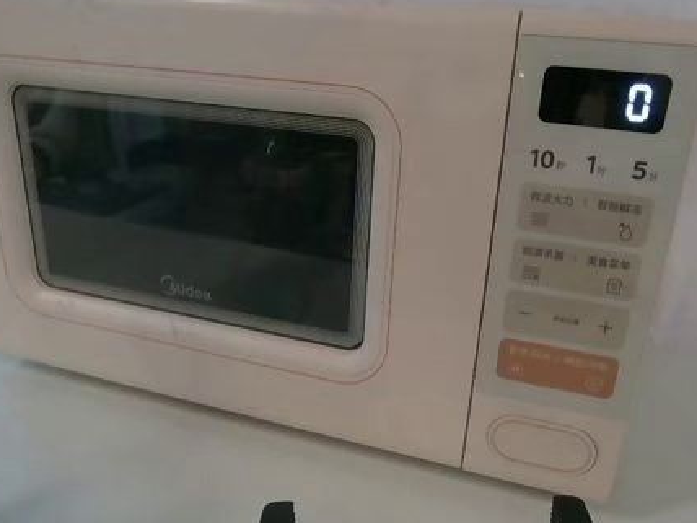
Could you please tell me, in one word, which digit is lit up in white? Zero
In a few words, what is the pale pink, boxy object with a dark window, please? A microwave oven
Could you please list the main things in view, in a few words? Microwave, white surface, two black gripper tips
What's the additional depth of the point at (277, 62) compared with the black display at (604, 100) in mm? No need to be exact. Answer in JSON. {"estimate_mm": 47}
